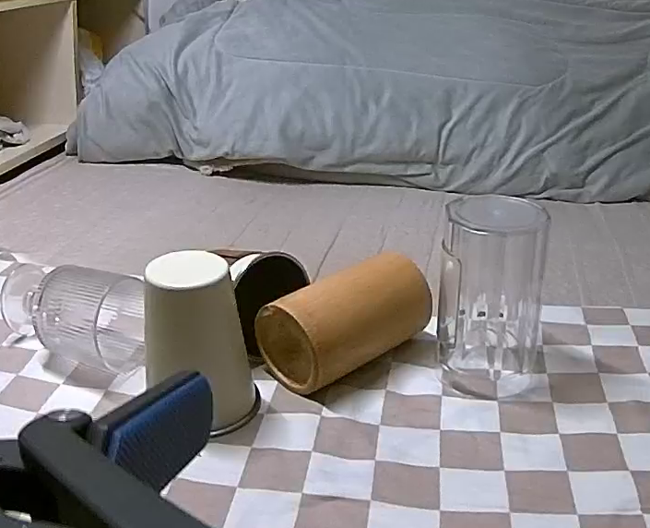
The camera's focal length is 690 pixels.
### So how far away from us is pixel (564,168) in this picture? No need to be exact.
42in

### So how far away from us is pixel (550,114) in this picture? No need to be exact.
42in

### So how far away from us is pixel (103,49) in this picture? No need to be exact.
59in

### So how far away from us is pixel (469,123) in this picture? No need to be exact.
43in

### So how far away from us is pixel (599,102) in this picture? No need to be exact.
43in

